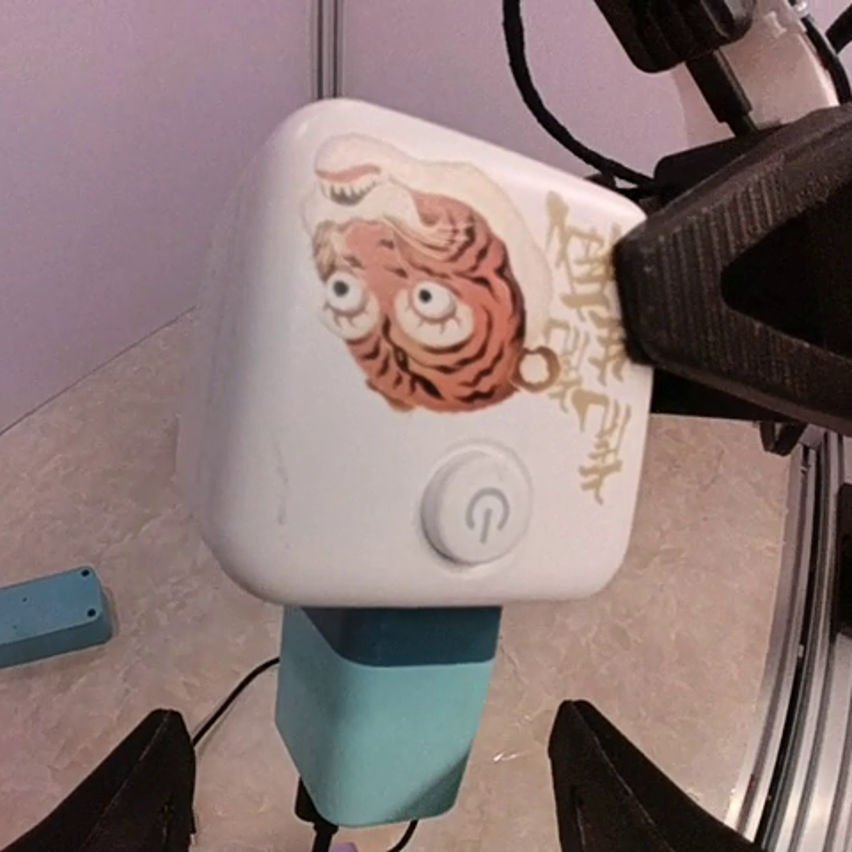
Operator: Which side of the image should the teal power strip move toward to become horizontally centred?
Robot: right
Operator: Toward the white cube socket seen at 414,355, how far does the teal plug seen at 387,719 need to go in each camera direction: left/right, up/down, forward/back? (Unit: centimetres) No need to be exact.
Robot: right by 0 centimetres / up by 5 centimetres / back by 2 centimetres
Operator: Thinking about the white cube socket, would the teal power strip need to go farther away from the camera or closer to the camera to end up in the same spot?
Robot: closer
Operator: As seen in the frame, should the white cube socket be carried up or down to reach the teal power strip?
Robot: down
